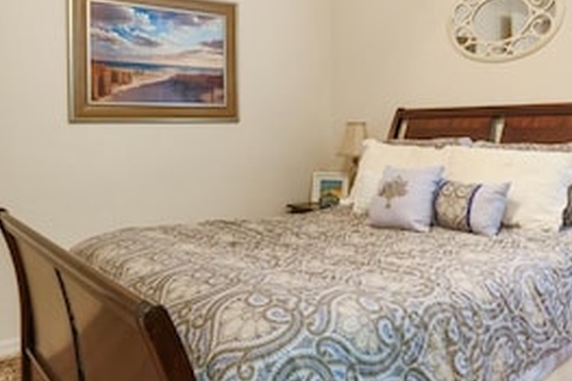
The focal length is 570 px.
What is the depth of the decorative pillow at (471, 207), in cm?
258.8
